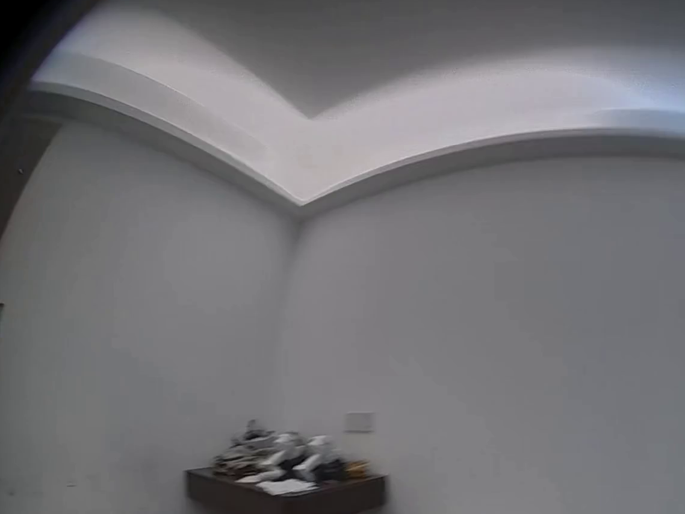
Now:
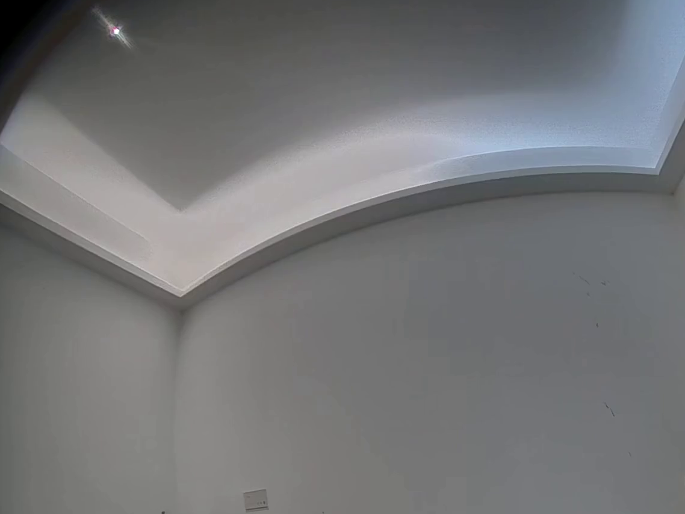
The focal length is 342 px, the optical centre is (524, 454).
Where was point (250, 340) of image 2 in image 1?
[374, 258]
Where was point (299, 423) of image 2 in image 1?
[422, 351]
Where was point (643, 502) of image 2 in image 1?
out of view
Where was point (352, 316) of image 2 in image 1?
[498, 250]
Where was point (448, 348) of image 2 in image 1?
[603, 303]
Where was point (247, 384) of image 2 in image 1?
[366, 303]
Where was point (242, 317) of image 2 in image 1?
[367, 234]
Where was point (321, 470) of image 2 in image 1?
[440, 405]
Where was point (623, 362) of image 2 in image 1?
out of view
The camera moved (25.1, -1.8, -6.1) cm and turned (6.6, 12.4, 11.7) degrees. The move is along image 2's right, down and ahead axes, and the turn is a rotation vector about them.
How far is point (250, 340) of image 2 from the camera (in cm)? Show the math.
In image 1: (374, 258)
Lens distortion: too large to triangulate
Depth by eye ≈ 142.0 cm
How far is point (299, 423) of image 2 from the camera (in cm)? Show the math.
In image 1: (422, 351)
Lens distortion: too large to triangulate
Depth by eye ≈ 141.6 cm
